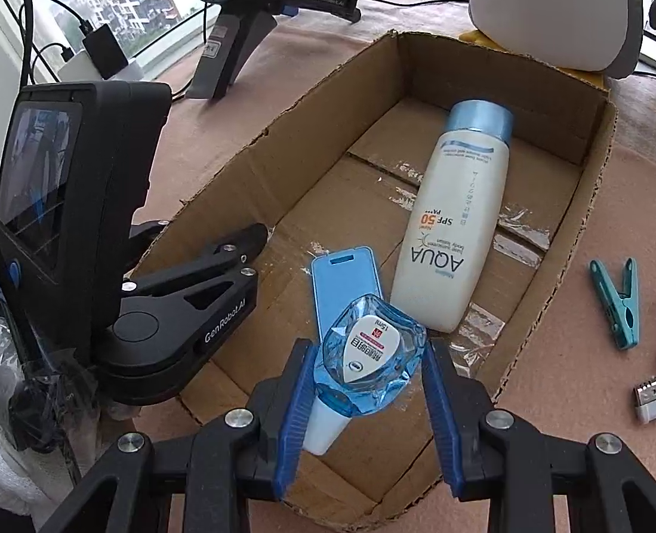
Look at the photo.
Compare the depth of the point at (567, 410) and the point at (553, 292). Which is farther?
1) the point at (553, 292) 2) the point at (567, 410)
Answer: 2) the point at (567, 410)
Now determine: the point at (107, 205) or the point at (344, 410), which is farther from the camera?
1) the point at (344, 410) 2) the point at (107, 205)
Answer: 1) the point at (344, 410)
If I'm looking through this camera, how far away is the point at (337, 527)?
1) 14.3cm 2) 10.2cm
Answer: 2) 10.2cm
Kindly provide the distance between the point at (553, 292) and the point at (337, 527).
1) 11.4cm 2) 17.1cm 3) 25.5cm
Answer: 1) 11.4cm
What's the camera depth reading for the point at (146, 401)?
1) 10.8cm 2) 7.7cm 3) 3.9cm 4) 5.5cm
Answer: 1) 10.8cm
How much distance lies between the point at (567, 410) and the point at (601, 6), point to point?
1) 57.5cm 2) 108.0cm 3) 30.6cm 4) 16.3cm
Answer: 3) 30.6cm
